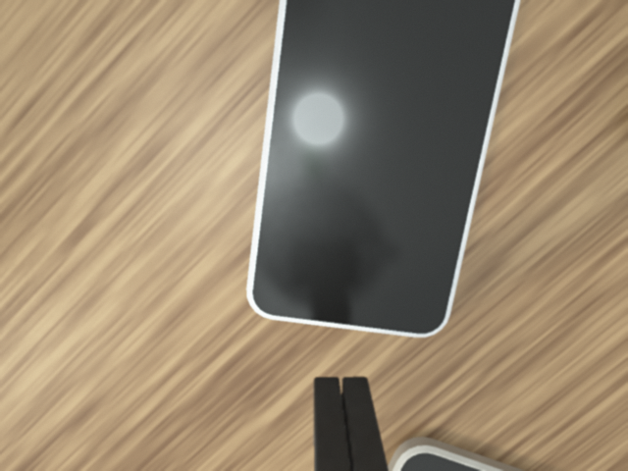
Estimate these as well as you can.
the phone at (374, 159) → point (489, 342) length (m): 0.08
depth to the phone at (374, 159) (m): 0.15
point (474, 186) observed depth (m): 0.15
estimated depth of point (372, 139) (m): 0.15
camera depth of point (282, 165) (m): 0.15
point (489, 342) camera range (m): 0.18
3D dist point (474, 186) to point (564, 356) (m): 0.08
